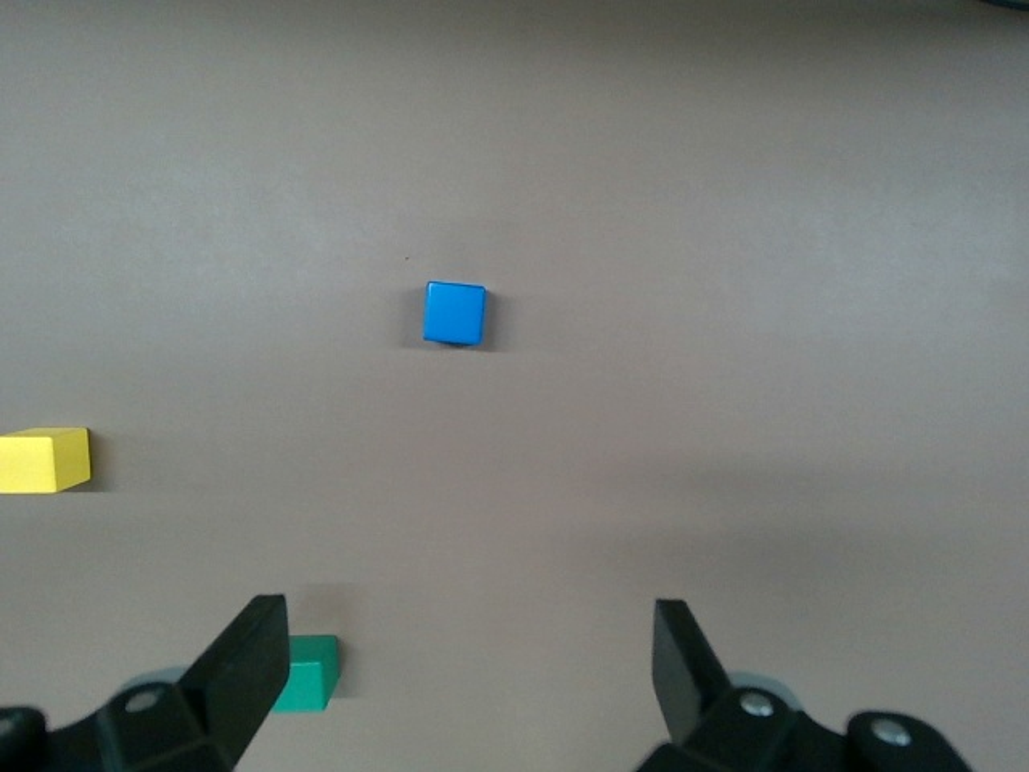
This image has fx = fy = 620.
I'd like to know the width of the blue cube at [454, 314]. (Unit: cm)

5.3 centimeters

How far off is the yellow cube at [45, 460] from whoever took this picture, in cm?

51.1 centimeters

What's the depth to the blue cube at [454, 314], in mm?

527 millimeters

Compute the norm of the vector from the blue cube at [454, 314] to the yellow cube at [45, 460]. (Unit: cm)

36.0 centimeters

